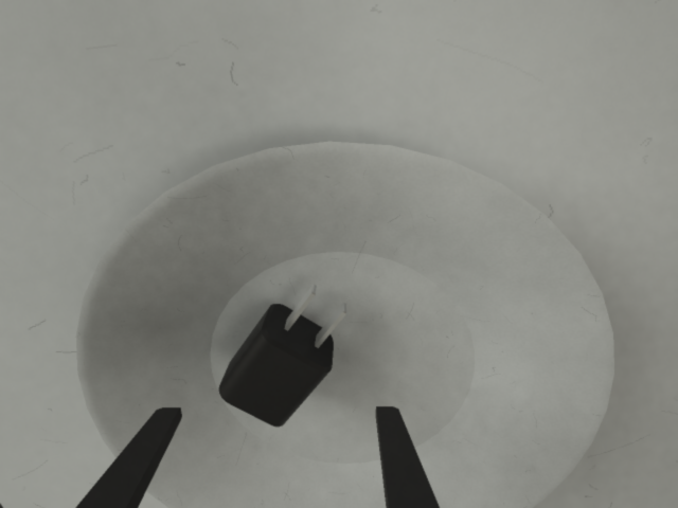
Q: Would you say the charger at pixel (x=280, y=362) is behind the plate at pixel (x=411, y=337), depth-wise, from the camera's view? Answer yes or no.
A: no
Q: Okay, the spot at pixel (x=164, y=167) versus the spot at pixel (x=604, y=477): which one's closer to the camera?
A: the spot at pixel (x=164, y=167)
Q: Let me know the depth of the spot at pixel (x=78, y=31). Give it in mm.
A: 120 millimeters
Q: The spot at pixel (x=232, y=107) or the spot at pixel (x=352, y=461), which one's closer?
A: the spot at pixel (x=232, y=107)
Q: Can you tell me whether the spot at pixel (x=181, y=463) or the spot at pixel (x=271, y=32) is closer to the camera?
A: the spot at pixel (x=271, y=32)
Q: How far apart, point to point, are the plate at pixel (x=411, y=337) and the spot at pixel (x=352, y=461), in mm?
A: 75 millimeters
